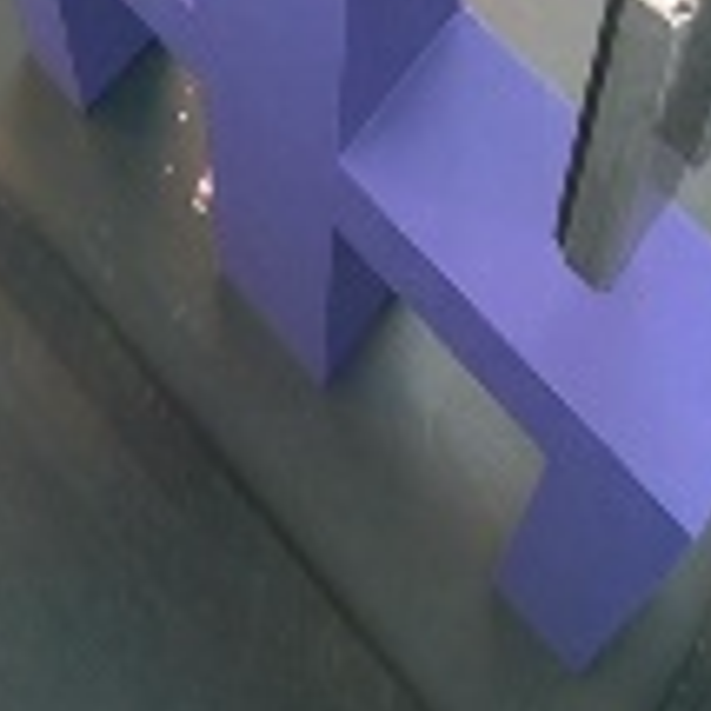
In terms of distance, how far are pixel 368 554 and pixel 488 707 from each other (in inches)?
1.18

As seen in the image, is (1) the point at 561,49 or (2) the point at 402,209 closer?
(2) the point at 402,209

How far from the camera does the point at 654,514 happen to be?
0.14 m

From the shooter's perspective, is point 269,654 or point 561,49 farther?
point 561,49

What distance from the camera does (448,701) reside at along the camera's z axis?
0.641 feet

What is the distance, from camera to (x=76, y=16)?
0.21 metres

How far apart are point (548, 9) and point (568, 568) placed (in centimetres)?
11.6

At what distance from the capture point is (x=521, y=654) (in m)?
0.20

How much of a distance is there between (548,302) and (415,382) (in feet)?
0.24

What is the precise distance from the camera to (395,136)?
0.15 meters

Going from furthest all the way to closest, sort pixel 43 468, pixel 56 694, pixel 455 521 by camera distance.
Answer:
pixel 455 521, pixel 43 468, pixel 56 694

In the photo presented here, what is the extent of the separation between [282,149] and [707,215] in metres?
0.11

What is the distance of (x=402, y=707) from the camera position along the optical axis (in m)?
0.18

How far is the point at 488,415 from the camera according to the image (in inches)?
8.42

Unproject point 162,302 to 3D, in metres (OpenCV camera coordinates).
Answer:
(-0.041, -0.009, 0.217)

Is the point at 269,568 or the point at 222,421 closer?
the point at 269,568

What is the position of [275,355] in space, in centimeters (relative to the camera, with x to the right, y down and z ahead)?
(-1.7, 0.0, 21.5)

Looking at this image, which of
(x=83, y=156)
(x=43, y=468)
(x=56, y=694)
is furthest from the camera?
(x=83, y=156)

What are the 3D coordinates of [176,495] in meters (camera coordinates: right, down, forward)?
(-0.031, 0.018, 0.178)

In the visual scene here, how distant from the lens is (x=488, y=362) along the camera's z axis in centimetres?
15.1

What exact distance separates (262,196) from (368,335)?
46 millimetres

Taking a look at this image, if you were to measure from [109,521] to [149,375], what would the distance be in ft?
0.17

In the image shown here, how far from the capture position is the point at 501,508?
208 millimetres
